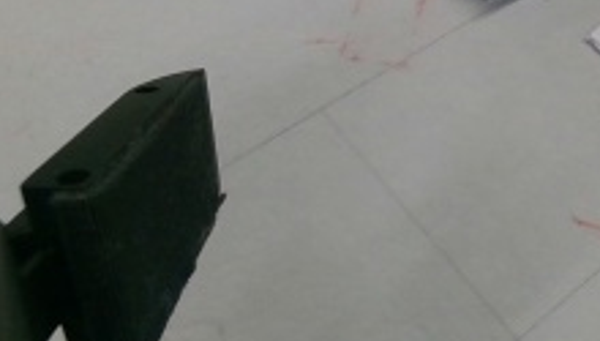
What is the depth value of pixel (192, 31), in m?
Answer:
0.216 meters
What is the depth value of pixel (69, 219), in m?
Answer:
0.076 meters
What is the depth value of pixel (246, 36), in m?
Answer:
0.212 meters
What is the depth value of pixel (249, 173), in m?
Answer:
0.185 meters
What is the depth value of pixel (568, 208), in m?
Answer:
0.166 meters
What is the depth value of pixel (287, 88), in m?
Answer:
0.199 meters
